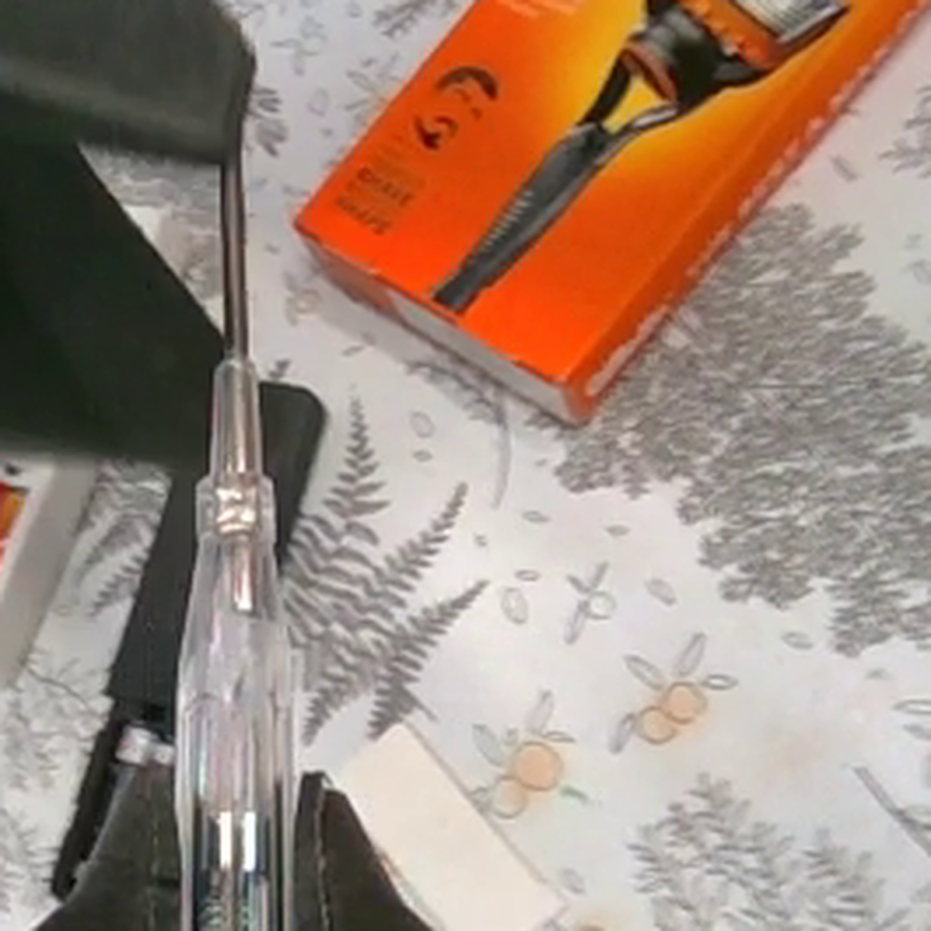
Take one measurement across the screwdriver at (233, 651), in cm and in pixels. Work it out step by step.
Physical size ≈ 1.1 cm
Edges: (183, 651), (288, 651)
Apparent size = 288 − 183 = 105 px
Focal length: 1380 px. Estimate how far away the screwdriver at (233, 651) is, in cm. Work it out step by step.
Distance = focal length × physical size / apparent size = 1380 × 1.1 / 105 = 14.5 cm
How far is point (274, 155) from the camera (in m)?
0.420
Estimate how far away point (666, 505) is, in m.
0.329
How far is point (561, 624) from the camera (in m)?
0.331
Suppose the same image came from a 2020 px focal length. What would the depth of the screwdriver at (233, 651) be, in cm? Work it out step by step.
Distance = focal length × physical size / apparent size = 2020 × 1.1 / 105 = 21.2 cm
